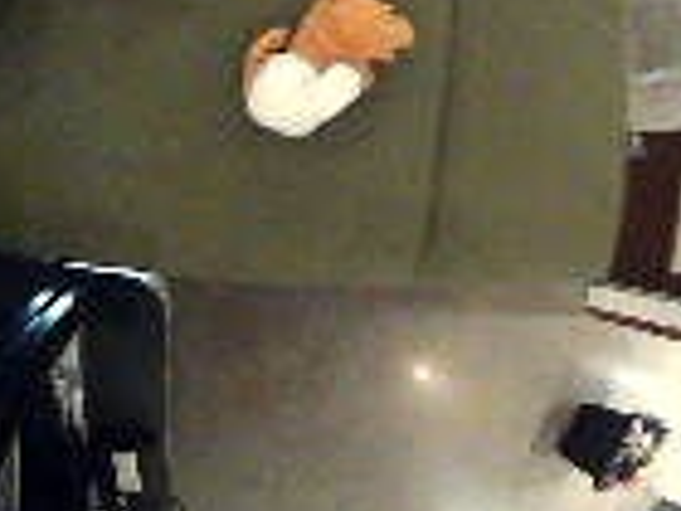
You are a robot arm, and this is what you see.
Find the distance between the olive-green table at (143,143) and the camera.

331 millimetres

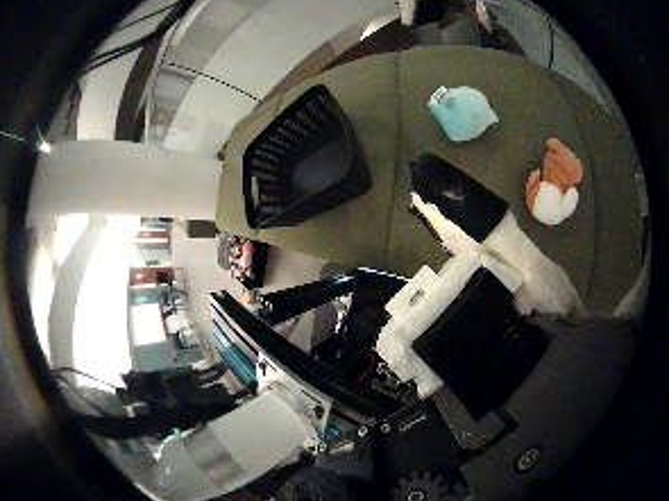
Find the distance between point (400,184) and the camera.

373 millimetres

